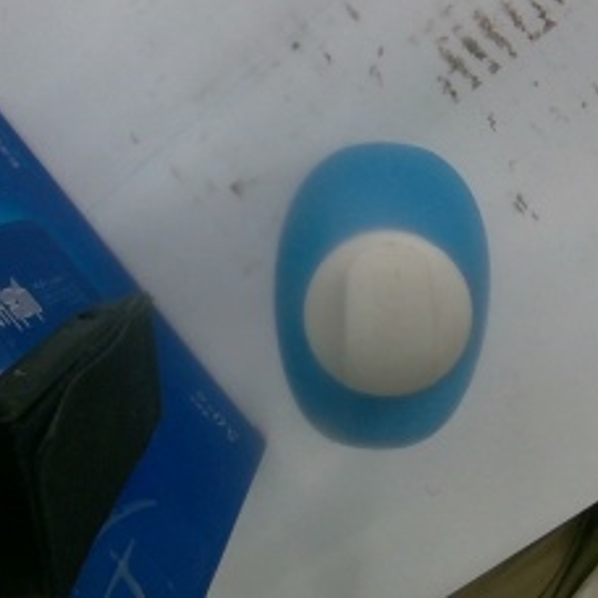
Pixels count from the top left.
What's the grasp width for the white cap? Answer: About 3.2 cm.
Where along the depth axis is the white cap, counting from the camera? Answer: About 10.5 cm.
